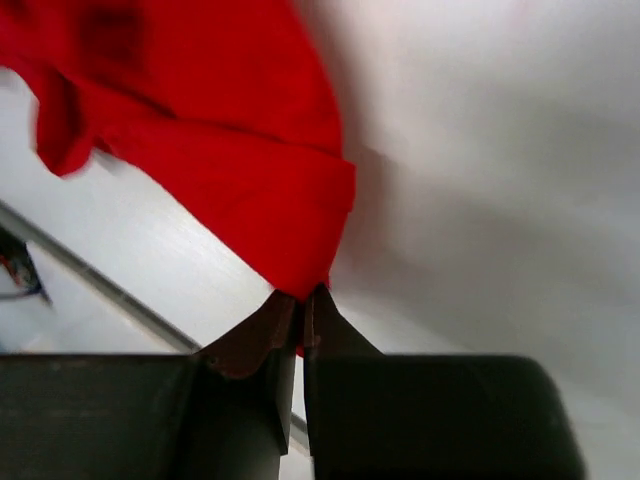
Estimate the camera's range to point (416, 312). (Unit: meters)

Roughly 0.179 meters.

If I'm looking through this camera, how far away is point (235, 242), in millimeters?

Roughly 153 millimeters.

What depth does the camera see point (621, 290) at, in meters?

Roughly 0.128 meters.

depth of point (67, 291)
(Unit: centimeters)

Roughly 41.9 centimeters.

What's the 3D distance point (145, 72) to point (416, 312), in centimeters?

Roughly 15.3 centimeters.

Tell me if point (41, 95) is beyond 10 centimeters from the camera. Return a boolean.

True

